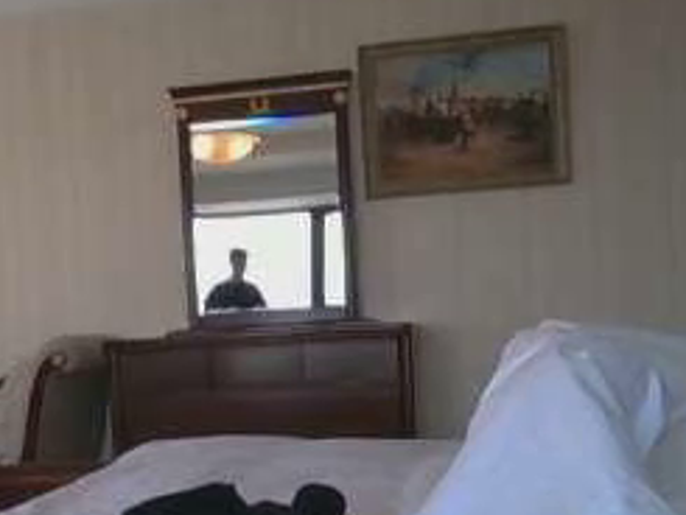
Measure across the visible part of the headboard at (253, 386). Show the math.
Physical size ≈ 111.9 cm
Edge pixels: (113, 394), (412, 377)
Apparent size = sqrt((412 - 113)^2 + (394 - 377)^2) = 299 px
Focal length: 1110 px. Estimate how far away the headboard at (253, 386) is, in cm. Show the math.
Distance = focal length * physical size / apparent size = 1110 * 111.9 / 299 = 415.4 cm
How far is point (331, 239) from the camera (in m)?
4.41
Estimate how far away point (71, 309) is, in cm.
468.0
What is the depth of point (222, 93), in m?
4.38
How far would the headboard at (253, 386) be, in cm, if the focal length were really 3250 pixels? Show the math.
Distance = focal length * physical size / apparent size = 3250 * 111.9 / 299 = 1216.3 cm
